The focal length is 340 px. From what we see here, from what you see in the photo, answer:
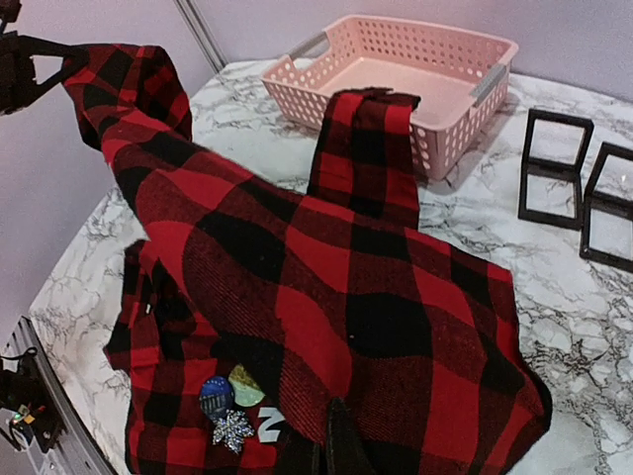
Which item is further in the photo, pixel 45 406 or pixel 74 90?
pixel 45 406

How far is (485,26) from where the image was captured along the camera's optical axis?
1.232 ft

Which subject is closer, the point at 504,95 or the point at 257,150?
the point at 504,95

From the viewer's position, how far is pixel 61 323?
41.7 cm

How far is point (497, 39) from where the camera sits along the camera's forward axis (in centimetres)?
33.1

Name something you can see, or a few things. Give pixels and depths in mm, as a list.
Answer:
- blue badge (216, 397): 259 mm
- sleeve (366, 148): 324 mm
- silver snowflake brooch (232, 430): 247 mm
- pink perforated basket (396, 69): 483 mm

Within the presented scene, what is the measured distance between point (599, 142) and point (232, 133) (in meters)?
0.534

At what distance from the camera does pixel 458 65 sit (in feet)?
1.338

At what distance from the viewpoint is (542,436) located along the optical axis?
186mm

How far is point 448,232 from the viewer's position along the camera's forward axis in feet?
1.018

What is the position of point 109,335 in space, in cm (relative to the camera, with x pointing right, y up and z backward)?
(-27.3, -13.0, -37.1)

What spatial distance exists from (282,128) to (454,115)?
0.912ft

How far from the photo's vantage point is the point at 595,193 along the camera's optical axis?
26.2 cm

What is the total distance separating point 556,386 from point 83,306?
584 millimetres

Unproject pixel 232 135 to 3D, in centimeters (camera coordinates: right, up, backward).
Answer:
(-13.9, 16.5, -52.2)

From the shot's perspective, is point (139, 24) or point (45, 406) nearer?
point (45, 406)

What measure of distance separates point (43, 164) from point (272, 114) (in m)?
0.449

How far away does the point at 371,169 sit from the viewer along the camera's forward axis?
330 millimetres
